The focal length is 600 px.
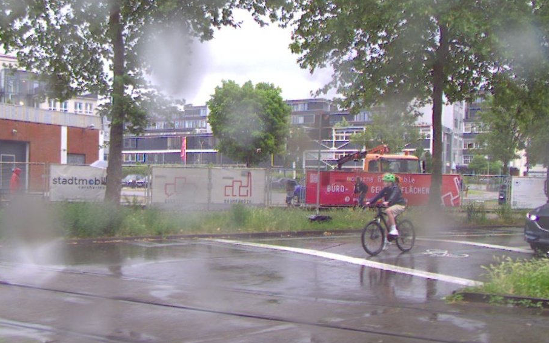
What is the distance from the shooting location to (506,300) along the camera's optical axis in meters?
8.45

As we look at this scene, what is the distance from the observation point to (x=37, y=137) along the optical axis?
32.7 metres

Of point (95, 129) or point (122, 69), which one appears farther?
point (95, 129)

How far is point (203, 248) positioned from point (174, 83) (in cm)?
948

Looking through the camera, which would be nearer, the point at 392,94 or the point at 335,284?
the point at 335,284

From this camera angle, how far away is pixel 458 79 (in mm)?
26140

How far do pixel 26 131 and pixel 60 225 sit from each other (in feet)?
67.8

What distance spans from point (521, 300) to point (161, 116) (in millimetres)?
12029

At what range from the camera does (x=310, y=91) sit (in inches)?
929

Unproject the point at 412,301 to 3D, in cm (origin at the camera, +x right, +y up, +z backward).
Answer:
(166, -156, -787)

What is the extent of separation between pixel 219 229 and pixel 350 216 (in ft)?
18.8

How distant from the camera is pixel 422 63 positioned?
25498 mm

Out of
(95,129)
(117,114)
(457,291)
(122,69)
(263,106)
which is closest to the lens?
(457,291)

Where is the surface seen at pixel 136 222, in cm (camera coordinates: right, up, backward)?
(-352, -125, -1489)

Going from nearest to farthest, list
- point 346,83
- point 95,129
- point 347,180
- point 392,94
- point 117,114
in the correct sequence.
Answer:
point 117,114 < point 392,94 < point 346,83 < point 347,180 < point 95,129

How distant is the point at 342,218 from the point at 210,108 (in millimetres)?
28874

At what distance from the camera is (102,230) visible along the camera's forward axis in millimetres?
14049

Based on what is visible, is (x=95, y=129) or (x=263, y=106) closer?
(x=95, y=129)

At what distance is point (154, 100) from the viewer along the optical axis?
17392 millimetres

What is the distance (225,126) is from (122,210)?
32.7 meters

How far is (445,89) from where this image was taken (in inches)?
927

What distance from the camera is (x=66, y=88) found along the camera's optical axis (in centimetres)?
2172

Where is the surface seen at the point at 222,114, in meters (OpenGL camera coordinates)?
(-4.47, 4.65, -50.44)
